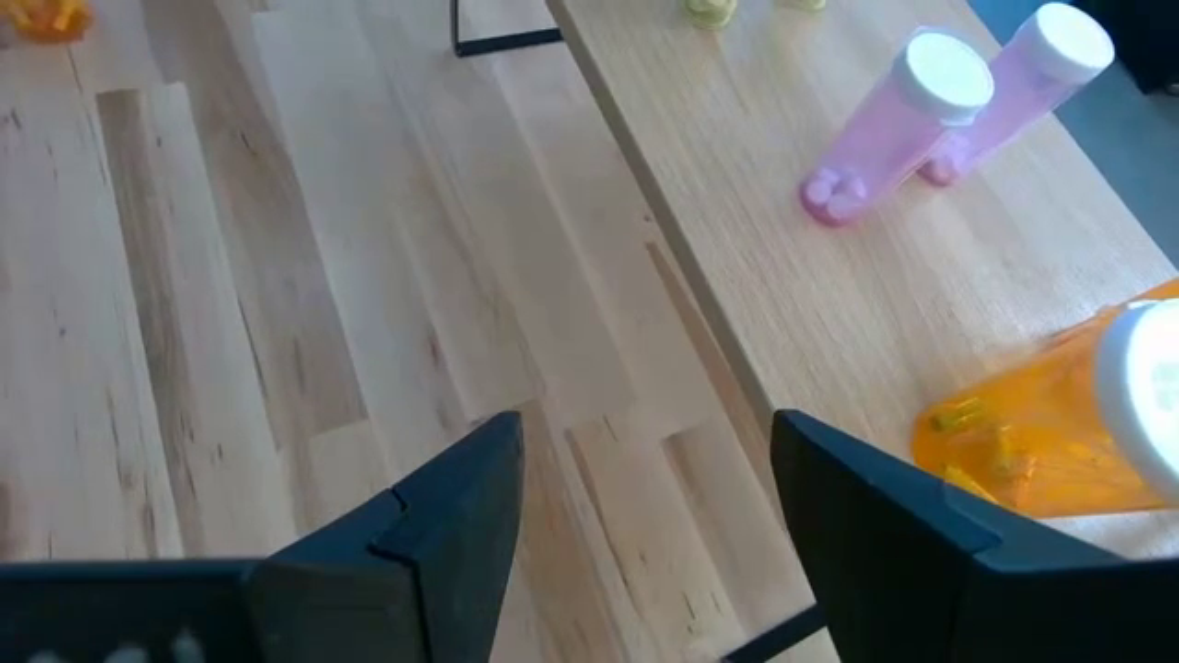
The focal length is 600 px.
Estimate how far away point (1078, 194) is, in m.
0.244
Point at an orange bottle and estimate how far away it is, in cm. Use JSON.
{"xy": [1054, 439], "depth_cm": 15.2}
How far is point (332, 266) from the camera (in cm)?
32.0
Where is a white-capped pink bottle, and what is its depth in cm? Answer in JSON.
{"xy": [934, 89], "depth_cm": 15.4}
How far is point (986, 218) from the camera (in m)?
0.228
